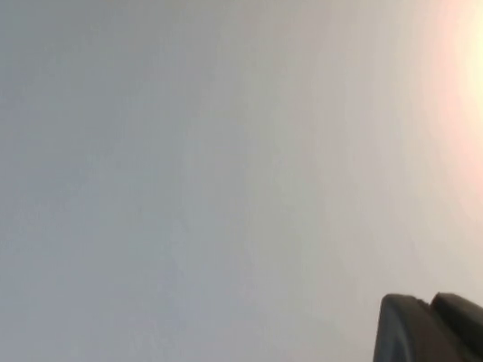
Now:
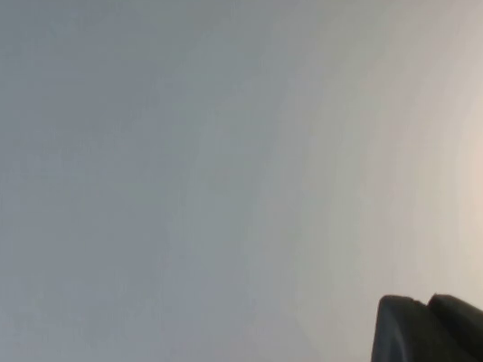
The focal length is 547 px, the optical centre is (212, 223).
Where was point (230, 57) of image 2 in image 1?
[183, 58]
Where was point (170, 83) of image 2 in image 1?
[136, 96]
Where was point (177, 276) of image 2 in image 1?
[198, 275]
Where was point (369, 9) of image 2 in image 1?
out of view
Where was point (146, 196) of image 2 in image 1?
[145, 206]
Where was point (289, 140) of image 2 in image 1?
[263, 117]
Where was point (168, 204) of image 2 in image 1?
[168, 208]
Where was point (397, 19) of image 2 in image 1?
out of view
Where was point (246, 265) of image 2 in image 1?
[261, 246]
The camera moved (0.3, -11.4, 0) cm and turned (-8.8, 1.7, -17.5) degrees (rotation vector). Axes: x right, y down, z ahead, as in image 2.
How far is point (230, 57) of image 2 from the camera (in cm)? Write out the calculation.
Same point in image 1: (183, 58)
Lens distortion: small
With the camera's turn undone = (183, 58) rotated by (8.8, -1.7, 17.5) degrees = (232, -41)
Disparity in y = -41 - 57 = -98 px
Pixels from centre = -41 - 223 = -264 px
Depth = (focal length · move down - pixels from centre · move ahead) / disparity = (547 · (-11.4) - (-264) · 0) / (-98) = (-6235.8 - 0) / (-98) = -6235.8 / (-98) = 63.6 cm
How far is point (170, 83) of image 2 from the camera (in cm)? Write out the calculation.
Same point in image 1: (136, 96)
Lens distortion: small
With the camera's turn undone = (136, 96) rotated by (8.8, -1.7, 17.5) degrees = (173, -17)
Disparity in y = -17 - 83 = -100 px
Pixels from centre = -17 - 223 = -240 px
Depth = (focal length · move down - pixels from centre · move ahead) / disparity = (547 · (-11.4) - (-240) · 0) / (-100) = (-6235.8 - 0) / (-100) = -6235.8 / (-100) = 62.4 cm
